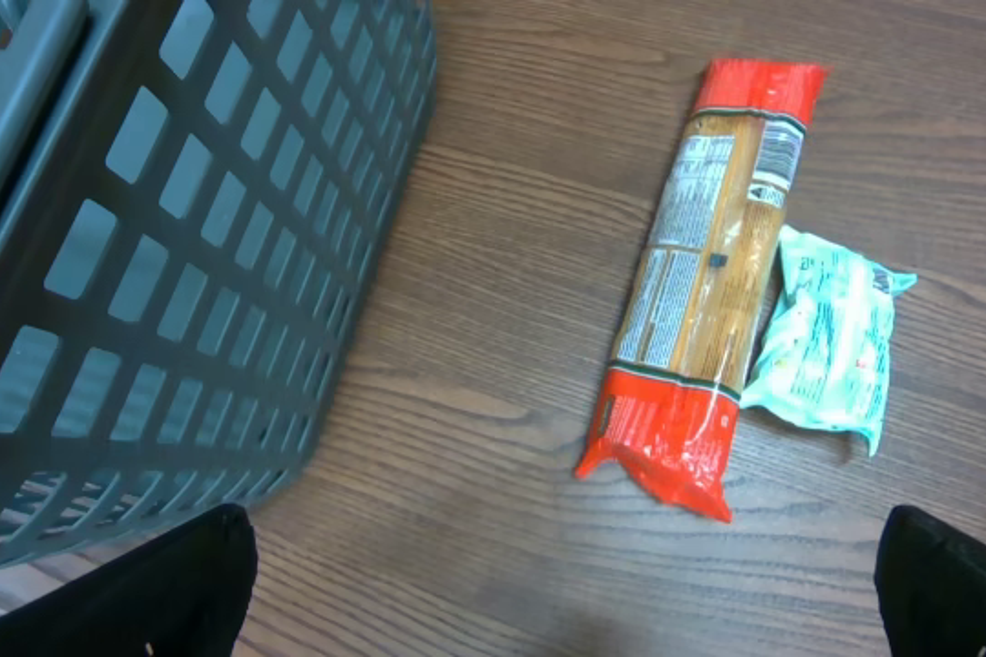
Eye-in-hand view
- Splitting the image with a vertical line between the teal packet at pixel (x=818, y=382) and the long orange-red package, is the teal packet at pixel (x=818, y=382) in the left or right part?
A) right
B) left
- A) right
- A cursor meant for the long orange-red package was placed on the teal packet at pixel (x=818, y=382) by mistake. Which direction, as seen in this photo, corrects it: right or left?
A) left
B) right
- A) left
